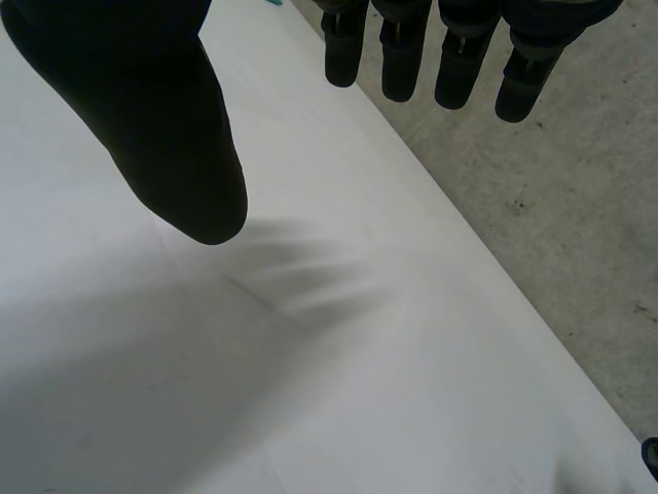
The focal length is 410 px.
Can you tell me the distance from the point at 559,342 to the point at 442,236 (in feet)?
0.852

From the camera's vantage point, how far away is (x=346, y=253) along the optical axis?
0.301m

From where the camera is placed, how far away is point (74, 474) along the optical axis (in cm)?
11.5

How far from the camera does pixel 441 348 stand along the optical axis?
309mm

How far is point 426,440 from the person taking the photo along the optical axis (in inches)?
8.98

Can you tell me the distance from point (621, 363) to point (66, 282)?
64.8 cm

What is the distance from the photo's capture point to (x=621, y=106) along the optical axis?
0.525 metres

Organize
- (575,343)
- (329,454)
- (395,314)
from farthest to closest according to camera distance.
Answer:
(575,343) → (395,314) → (329,454)

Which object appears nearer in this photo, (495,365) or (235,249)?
(235,249)

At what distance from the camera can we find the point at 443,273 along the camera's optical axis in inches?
16.37

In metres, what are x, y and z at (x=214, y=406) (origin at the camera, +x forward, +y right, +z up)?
(0.156, -0.043, -0.063)

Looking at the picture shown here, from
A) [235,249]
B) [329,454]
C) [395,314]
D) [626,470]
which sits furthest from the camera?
[626,470]

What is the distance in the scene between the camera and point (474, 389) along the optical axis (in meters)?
0.303

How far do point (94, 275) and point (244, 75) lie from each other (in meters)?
0.286

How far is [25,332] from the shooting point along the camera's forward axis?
0.131 meters

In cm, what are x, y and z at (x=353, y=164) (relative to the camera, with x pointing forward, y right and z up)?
(43.7, 3.0, 8.5)

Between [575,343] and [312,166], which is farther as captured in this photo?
[575,343]

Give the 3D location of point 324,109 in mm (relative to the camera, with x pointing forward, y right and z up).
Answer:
(490, -1, 162)

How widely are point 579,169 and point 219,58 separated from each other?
1.607 ft

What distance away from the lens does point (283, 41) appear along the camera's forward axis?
564 millimetres

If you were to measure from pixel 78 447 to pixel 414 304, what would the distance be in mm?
252

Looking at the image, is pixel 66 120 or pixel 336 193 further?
pixel 336 193
